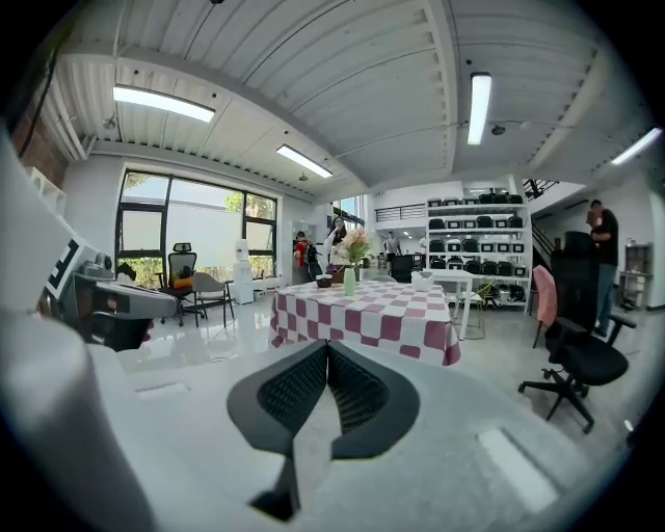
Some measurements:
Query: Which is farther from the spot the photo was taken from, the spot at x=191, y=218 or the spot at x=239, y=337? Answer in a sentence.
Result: As for the spot at x=191, y=218 and the spot at x=239, y=337, the farther away is the spot at x=191, y=218.
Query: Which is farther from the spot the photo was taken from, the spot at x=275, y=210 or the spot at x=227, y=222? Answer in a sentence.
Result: As for the spot at x=275, y=210 and the spot at x=227, y=222, the farther away is the spot at x=275, y=210.
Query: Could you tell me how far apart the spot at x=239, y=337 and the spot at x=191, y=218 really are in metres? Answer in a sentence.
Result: The spot at x=191, y=218 lies at a distance from the spot at x=239, y=337 of about 2.72 metres.
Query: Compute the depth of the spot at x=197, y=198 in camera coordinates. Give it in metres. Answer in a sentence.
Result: The camera is separated from the spot at x=197, y=198 by 2.64 metres.
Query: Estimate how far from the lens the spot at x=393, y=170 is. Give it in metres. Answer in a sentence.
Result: The spot at x=393, y=170 appears at a camera distance of 3.11 metres.
